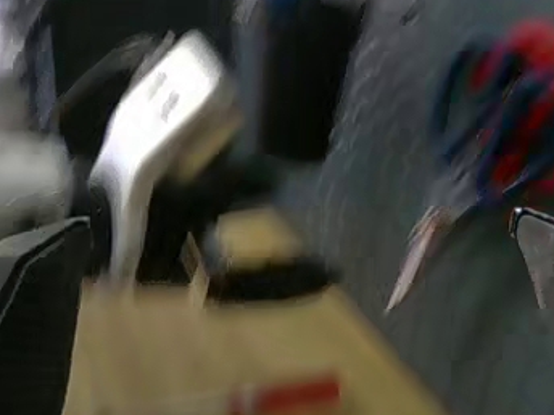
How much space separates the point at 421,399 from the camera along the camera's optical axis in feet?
1.560

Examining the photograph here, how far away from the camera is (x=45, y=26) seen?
2.678 ft

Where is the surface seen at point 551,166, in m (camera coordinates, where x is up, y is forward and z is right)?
(0.021, 0.329, 0.138)

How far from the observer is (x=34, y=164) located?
263 millimetres

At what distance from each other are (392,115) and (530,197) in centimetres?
13.7

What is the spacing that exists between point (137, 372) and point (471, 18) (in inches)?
13.41

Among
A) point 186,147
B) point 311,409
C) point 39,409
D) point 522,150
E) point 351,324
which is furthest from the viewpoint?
point 351,324

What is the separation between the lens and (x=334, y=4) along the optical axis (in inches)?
15.80

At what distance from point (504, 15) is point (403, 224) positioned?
167 millimetres

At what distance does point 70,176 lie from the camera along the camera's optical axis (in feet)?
0.884

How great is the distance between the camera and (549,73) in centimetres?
32.5

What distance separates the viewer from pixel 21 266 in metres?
0.080

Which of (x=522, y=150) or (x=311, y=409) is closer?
(x=522, y=150)

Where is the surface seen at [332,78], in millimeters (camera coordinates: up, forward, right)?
(86, 421, 36)

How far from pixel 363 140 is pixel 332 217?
9.1cm

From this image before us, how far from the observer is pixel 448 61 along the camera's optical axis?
393 millimetres

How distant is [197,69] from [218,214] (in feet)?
0.256

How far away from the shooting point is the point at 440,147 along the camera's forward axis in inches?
15.92

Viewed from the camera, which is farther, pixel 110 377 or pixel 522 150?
pixel 110 377

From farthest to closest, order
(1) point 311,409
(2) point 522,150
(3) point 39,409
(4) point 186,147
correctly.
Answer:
(1) point 311,409 → (2) point 522,150 → (4) point 186,147 → (3) point 39,409

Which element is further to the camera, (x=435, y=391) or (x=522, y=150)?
(x=435, y=391)

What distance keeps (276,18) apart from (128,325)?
10.99 inches

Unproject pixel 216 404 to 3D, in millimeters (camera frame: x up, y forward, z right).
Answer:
(-142, 462, -44)
